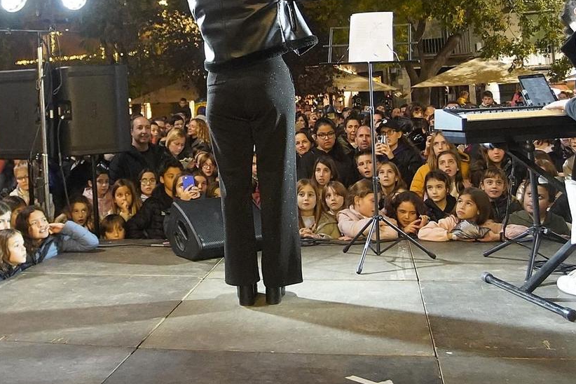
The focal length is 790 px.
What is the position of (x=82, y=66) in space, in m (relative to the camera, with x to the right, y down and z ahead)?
(-1.82, -1.10, 6.74)

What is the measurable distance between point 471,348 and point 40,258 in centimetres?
332

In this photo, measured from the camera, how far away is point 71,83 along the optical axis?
6.72 metres

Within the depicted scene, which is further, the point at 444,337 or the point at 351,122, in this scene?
the point at 351,122

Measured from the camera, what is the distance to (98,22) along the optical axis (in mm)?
17410

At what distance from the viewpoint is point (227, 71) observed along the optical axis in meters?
3.74

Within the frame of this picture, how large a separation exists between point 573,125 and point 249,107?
1.59 metres

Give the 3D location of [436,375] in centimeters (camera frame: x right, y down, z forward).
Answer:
(51, 64, 296)

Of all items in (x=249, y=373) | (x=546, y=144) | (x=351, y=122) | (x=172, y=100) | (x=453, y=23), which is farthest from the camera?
(x=172, y=100)

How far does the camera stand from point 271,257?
387 centimetres

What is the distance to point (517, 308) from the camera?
12.7 feet

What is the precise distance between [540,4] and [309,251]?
12.1 meters

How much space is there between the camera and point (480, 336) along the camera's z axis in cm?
343

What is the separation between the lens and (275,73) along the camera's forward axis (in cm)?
374

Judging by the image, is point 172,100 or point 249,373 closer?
point 249,373

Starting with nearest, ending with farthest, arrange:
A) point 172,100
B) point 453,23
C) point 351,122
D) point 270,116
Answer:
point 270,116 → point 351,122 → point 453,23 → point 172,100

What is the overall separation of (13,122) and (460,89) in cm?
2119

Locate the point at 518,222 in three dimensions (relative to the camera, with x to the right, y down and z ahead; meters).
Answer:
(1.73, 0.21, 6.26)

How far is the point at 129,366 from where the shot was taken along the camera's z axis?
3.09m

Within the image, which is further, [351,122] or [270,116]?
[351,122]

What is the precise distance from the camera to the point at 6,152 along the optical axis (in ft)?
22.5

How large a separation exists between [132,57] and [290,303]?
14.5m

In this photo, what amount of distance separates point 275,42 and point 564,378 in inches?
72.6
